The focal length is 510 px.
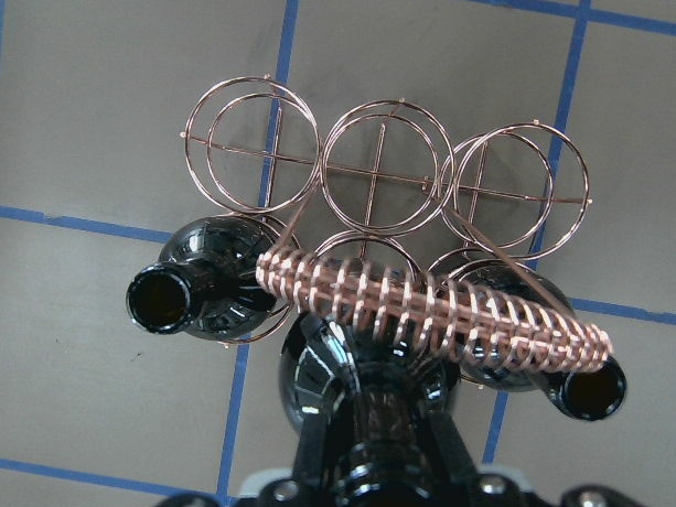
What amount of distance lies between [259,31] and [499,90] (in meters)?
0.205

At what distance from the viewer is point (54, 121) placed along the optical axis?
43.5 cm

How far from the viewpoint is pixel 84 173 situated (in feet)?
1.447

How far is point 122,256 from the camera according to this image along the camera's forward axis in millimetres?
451

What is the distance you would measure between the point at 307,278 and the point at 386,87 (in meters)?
0.337

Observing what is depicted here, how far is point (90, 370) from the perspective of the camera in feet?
1.529

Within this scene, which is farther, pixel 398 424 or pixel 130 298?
pixel 130 298

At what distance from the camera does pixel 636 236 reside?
17.29 inches

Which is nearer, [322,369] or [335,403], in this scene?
[335,403]

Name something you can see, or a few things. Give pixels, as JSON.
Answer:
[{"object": "copper wire wine basket", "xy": [425, 306]}]

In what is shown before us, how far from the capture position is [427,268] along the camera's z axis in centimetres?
44.2

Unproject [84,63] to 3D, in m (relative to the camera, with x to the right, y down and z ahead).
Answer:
(-0.213, -0.160, 0.428)

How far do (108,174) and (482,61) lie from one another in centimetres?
33.1

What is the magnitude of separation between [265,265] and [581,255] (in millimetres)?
388

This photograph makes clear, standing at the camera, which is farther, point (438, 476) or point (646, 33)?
point (646, 33)

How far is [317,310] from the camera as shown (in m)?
0.125

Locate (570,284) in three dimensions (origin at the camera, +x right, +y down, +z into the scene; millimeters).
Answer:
(205, 28, 446)

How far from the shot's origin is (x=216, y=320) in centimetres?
27.4
